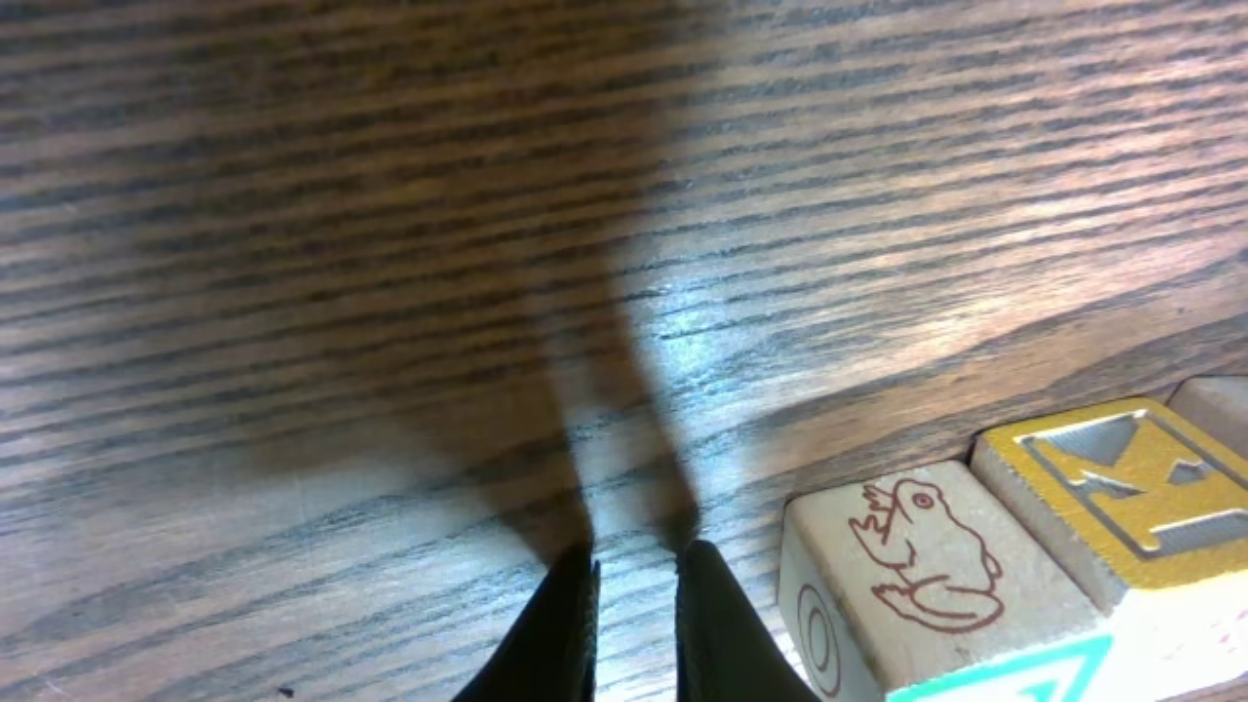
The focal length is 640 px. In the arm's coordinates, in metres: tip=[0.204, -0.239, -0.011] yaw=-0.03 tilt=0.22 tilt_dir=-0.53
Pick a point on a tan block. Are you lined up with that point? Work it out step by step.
Tan block: at (1211, 398)
Spot straight below the gripper: (616, 562)
Gap right in the picture ~ 0.091 m
Gap up in the picture ~ 0.023 m
Picture right, in the arm's axes = (cos(yaw), sin(yaw)) = (cos(-0.03), sin(-0.03)) = (1.000, -0.030)
Picture up, in the arm's axes = (-sin(yaw), cos(yaw)) = (0.030, 1.000)
Move = gap right * picture right + gap up * picture up = 0.091 * (1.000, -0.030) + 0.023 * (0.030, 1.000) = (0.092, 0.020) m
New position = tip + move = (0.204, -0.239) + (0.092, 0.020) = (0.296, -0.219) m
Length of the move = sqrt(0.092**2 + 0.020**2) = 0.094 m
Lined up (within 0.02 m)? 0.094 >= 0.02, so no
